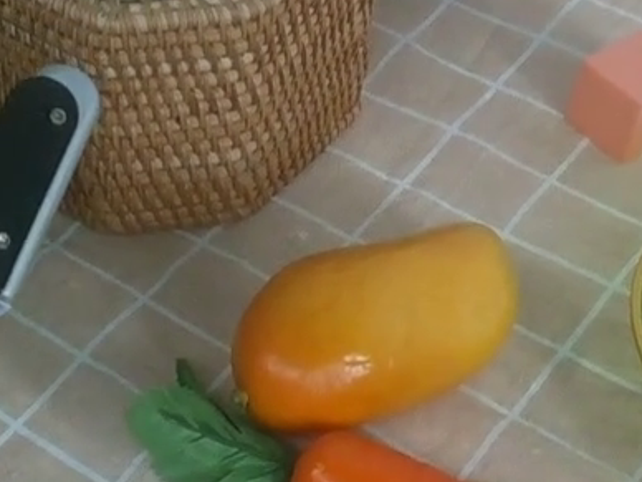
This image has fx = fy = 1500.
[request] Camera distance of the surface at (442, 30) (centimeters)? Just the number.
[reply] 74.3
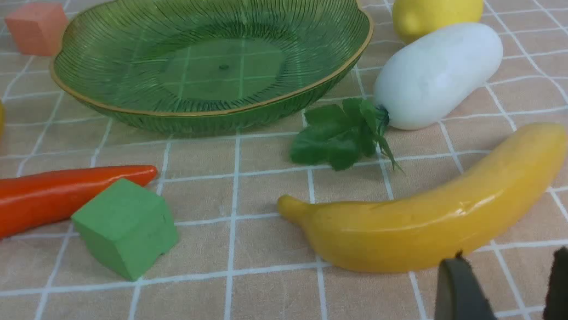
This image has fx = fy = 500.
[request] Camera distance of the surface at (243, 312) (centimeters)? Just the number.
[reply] 25.1
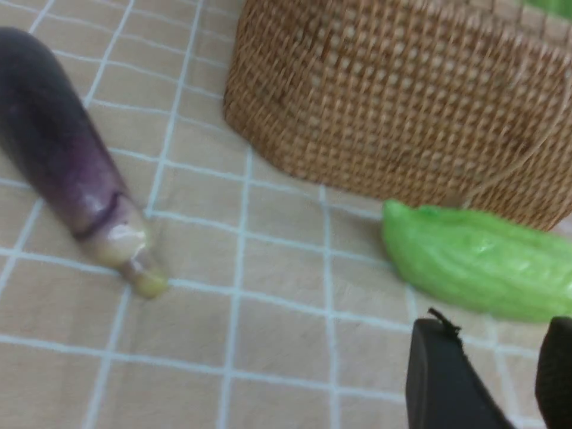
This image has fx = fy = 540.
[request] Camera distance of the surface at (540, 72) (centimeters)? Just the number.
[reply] 27.1
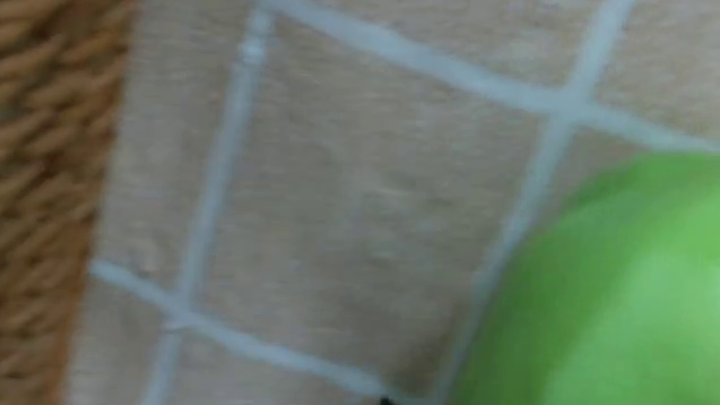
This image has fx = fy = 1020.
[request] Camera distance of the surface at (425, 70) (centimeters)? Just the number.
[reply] 13.4
